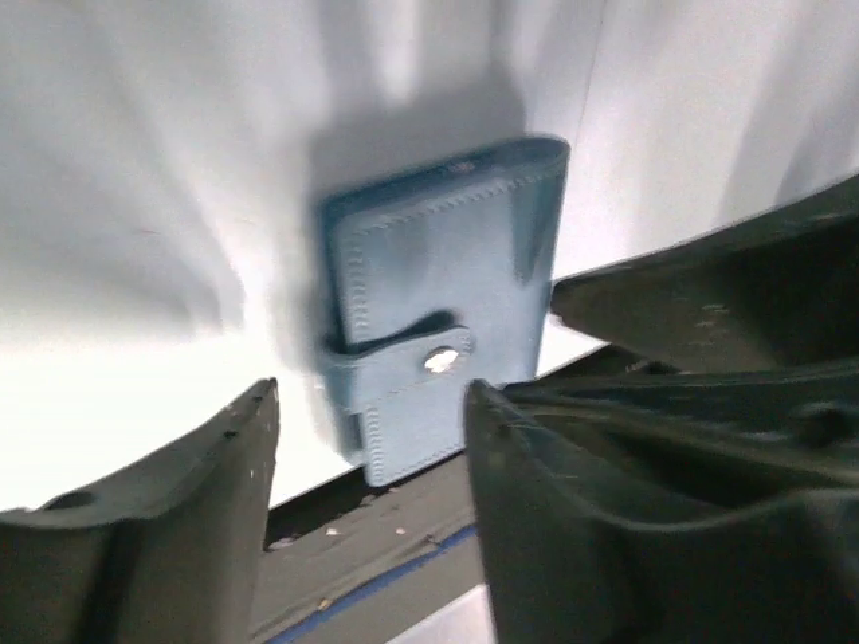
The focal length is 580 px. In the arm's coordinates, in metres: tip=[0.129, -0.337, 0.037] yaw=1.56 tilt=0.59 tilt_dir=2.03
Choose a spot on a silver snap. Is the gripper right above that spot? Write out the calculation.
Silver snap: pixel (438, 362)
Where the gripper would land: (343, 364)
Gap right in the image ~ 0.029 m
Gap up in the image ~ -0.009 m
Image right, in the arm's axes = (cos(yaw), sin(yaw)) = (cos(1.56), sin(1.56)) = (0.011, 1.000)
Image up, in the arm's axes = (-sin(yaw), cos(yaw)) = (-1.000, 0.011)
Move = gap right * image right + gap up * image up = 0.029 * (0.011, 1.000) + (-0.009) * (-1.000, 0.011) = (0.009, 0.029) m
Target = tip + move = (0.129, -0.337) + (0.009, 0.029) = (0.138, -0.308) m
Length of the move = sqrt(0.009**2 + 0.029**2) = 0.030 m
Lined up (within 0.02 m)? 0.030 >= 0.02, so no
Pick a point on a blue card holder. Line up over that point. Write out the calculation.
Blue card holder: pixel (438, 235)
Where the gripper would land: (343, 364)
Gap right in the image ~ 0.028 m
Gap up in the image ~ 0.033 m
Image right, in the arm's axes = (cos(yaw), sin(yaw)) = (cos(1.56), sin(1.56)) = (0.011, 1.000)
Image up, in the arm's axes = (-sin(yaw), cos(yaw)) = (-1.000, 0.011)
Move = gap right * image right + gap up * image up = 0.028 * (0.011, 1.000) + 0.033 * (-1.000, 0.011) = (-0.033, 0.028) m
Target = tip + move = (0.129, -0.337) + (-0.033, 0.028) = (0.096, -0.309) m
Length of the move = sqrt((-0.033)**2 + 0.028**2) = 0.043 m
Lined up before the move (within 0.02 m)? 0.043 >= 0.02, so no
